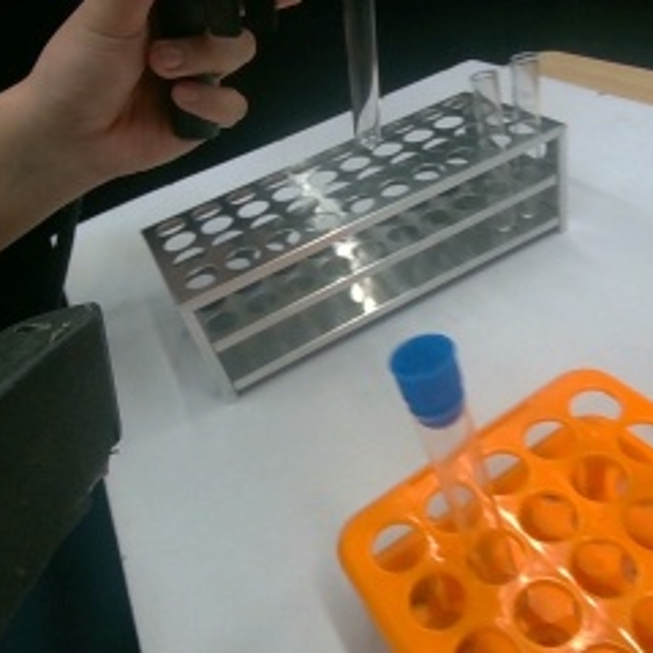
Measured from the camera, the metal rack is 31.1 centimeters away.
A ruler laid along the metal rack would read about 23.9 centimeters.
